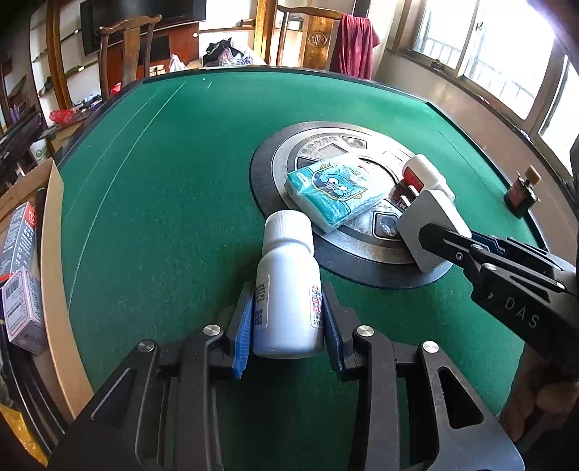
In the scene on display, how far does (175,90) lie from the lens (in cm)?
32.8

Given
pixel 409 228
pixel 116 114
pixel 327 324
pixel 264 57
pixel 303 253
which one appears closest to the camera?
pixel 327 324

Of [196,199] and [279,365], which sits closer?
[279,365]

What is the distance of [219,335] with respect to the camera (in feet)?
0.250

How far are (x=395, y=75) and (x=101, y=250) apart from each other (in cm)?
209.2

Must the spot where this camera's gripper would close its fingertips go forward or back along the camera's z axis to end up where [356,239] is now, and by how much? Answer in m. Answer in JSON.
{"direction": "forward", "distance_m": 0.034}

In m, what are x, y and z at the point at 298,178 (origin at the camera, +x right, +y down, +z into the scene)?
(0.008, -0.044, 0.165)

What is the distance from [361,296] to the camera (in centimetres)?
13.9

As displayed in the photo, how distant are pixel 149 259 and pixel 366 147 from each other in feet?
0.836

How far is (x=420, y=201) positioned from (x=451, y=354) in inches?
4.64

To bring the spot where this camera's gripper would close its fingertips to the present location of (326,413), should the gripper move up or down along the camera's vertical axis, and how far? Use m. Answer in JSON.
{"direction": "down", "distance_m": 0.063}

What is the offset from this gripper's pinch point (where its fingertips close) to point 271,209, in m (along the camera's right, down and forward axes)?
(-0.012, -0.056, 0.041)

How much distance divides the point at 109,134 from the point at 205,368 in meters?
0.350

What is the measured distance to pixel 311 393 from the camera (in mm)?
102

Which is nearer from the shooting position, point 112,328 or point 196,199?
point 112,328

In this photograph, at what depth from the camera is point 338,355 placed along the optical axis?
7.2 centimetres

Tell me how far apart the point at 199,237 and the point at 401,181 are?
20.2 centimetres

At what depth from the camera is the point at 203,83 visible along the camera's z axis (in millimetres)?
348

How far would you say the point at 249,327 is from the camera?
94 mm

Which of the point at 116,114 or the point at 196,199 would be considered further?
the point at 116,114

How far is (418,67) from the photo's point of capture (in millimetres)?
1116

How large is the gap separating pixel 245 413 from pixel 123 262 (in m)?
0.129

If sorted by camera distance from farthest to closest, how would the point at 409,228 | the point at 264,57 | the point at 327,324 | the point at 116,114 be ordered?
1. the point at 264,57
2. the point at 116,114
3. the point at 409,228
4. the point at 327,324

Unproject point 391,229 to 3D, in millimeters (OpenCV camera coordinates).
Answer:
(88, -7, 174)

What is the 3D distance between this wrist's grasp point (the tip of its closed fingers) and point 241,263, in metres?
0.037

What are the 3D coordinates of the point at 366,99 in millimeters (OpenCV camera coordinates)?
(160, -279, 374)

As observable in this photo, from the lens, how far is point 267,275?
0.352 feet
